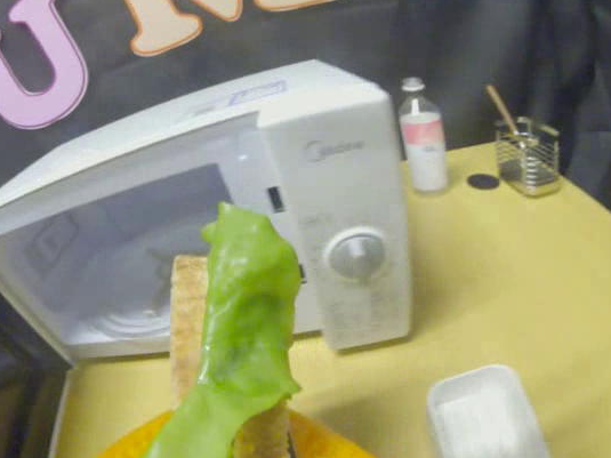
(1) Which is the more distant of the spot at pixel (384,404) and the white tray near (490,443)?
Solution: The spot at pixel (384,404).
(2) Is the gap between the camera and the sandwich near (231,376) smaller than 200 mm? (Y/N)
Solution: Y.
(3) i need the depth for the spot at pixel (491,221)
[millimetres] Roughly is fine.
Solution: 479 mm.
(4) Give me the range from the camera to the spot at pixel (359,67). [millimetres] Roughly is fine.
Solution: 562 mm.
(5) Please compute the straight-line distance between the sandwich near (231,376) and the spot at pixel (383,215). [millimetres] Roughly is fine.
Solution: 192 mm.
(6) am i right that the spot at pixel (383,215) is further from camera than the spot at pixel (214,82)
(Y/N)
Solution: N.
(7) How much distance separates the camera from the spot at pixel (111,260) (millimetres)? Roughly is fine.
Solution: 482 mm.
